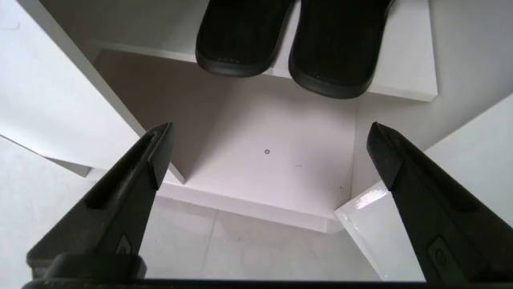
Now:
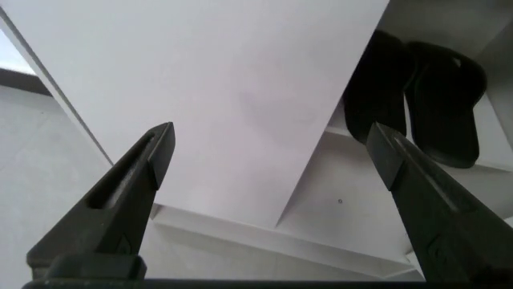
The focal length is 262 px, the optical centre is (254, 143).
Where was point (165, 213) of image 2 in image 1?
[97, 170]
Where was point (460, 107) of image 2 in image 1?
[364, 11]
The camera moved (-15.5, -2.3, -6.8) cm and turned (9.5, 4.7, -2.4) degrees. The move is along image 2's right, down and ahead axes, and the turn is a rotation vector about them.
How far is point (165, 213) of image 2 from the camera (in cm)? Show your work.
In image 1: (97, 170)
Lens distortion: small
Without the rotation = (97, 170) rotated by (-9.5, -4.7, 2.4) degrees = (59, 210)
Shift in x = 59 - 165 = -106 px
Pixels from centre = 59 - 254 = -195 px
Depth = (focal length · move right - pixels from centre · move ahead) / shift = (262 · (-15.5) - (-195) · (-6.8)) / (-106) = (-4061 - 1326) / (-106) = -5387 / (-106) = 50.8 cm
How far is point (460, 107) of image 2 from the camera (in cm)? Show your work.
In image 1: (364, 11)
Lens distortion: small
Without the rotation = (364, 11) rotated by (-9.5, -4.7, 2.4) degrees = (338, 68)
Shift in x = 338 - 460 = -122 px
Pixels from centre = 338 - 254 = 84 px
Depth = (focal length · move right - pixels from centre · move ahead) / shift = (262 · (-15.5) - 84 · (-6.8)) / (-122) = (-4061 - (-571.2)) / (-122) = -3489.8 / (-122) = 28.6 cm
